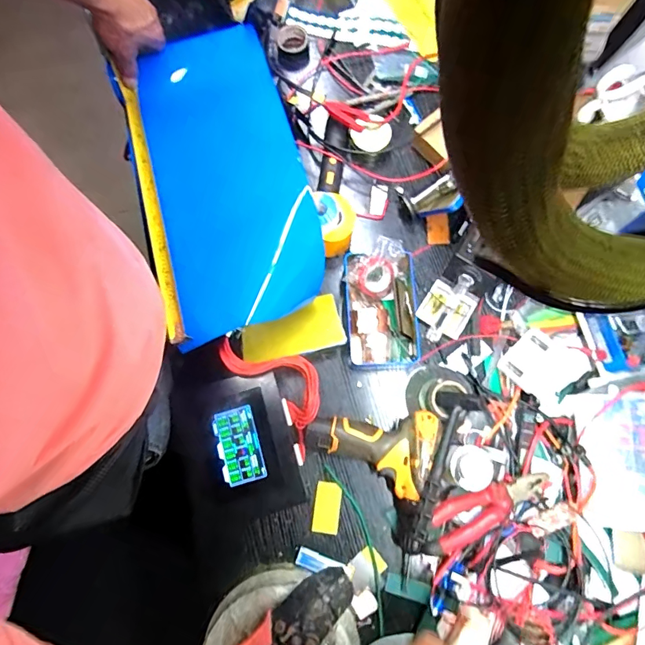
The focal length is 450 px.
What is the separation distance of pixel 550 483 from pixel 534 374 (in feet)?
0.502

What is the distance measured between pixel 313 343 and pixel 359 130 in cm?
36.0

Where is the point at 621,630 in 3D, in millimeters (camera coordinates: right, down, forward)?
(380, 392, 570)

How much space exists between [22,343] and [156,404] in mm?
287

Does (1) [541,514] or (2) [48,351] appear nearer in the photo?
(2) [48,351]

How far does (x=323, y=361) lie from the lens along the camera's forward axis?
0.695 metres

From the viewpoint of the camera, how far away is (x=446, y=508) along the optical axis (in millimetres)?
591

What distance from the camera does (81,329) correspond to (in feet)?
1.098

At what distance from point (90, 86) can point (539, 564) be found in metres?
2.256

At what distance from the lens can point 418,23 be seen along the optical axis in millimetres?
817

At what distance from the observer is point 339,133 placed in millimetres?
751

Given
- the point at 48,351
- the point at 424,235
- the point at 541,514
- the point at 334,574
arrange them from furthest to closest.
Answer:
1. the point at 424,235
2. the point at 541,514
3. the point at 334,574
4. the point at 48,351

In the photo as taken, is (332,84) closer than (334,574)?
No

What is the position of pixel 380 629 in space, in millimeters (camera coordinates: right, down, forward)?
(78, 411, 600)

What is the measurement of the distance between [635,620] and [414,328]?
47.5 cm

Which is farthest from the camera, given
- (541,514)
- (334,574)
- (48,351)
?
(541,514)

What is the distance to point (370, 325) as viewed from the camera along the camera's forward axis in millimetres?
645

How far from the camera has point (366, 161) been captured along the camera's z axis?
77.0 centimetres

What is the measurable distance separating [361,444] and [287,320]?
0.209 metres

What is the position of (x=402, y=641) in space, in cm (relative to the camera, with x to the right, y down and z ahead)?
(10.6, 42.0, 59.1)

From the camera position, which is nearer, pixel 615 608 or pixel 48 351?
pixel 48 351

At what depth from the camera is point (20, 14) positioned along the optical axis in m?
1.758

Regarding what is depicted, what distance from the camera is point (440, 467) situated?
23.42 inches
